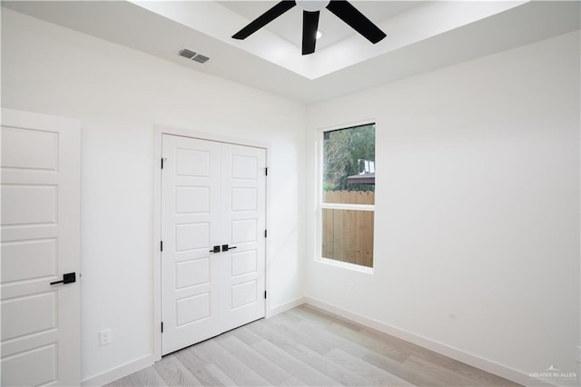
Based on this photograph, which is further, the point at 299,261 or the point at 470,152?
the point at 299,261

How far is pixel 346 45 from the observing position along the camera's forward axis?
2854mm

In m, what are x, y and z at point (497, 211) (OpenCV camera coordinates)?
(1.85, 0.16, 2.52)

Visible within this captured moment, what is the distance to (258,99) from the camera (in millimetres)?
3477

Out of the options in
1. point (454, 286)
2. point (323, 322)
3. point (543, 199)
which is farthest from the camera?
point (323, 322)

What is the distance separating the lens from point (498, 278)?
98.9 inches

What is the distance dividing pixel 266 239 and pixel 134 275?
1.53 metres

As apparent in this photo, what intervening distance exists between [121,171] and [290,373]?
2299mm

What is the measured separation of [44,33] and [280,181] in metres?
2.57

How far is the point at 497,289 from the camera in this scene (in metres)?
2.52

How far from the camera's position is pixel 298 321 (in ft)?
11.5

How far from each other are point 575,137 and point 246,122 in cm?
299

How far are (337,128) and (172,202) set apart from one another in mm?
2281

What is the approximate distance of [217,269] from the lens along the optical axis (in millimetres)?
3090

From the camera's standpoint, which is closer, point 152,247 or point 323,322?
point 152,247

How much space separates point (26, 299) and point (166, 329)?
1146 mm

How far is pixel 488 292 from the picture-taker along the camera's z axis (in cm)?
256

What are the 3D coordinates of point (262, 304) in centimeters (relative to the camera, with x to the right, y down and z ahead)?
(-35, 140, 356)

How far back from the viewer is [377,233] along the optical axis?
10.9 ft

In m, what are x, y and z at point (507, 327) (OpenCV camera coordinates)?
(1.89, 1.17, 2.46)

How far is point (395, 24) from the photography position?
2500mm

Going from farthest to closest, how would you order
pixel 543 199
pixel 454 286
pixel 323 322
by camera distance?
pixel 323 322, pixel 454 286, pixel 543 199
